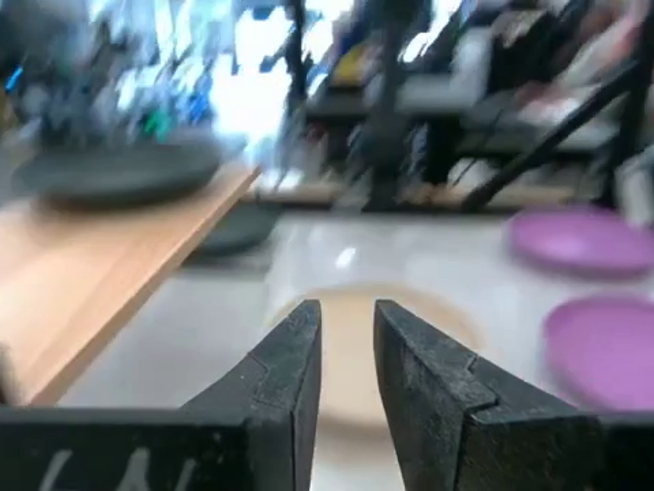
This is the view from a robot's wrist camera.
<question>Please compute the straight-line distance between the spot at pixel column 241, row 259 and the spot at pixel column 526, row 251.
A. 112 cm
B. 23 cm
C. 39 cm
D. 66 cm</question>
<answer>C. 39 cm</answer>
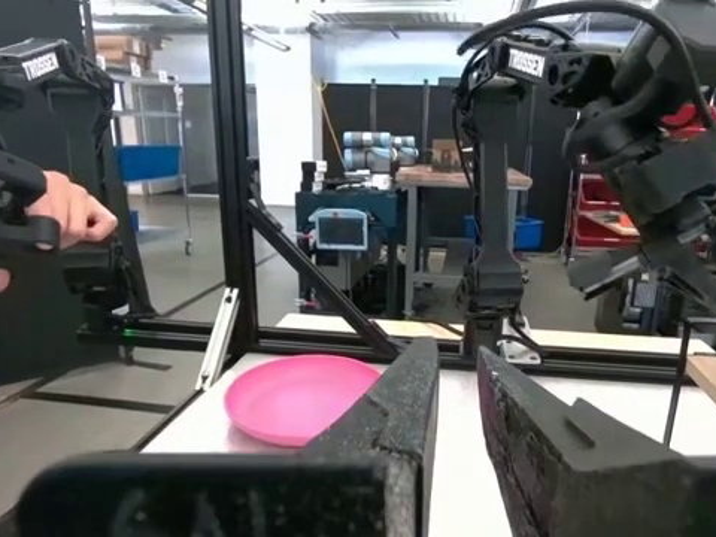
<question>Please compute the straight-line distance between the spot at pixel column 67, row 319 and the spot at pixel column 337, row 194.
A. 143 cm
B. 264 cm
C. 42 cm
D. 78 cm</question>
<answer>A. 143 cm</answer>
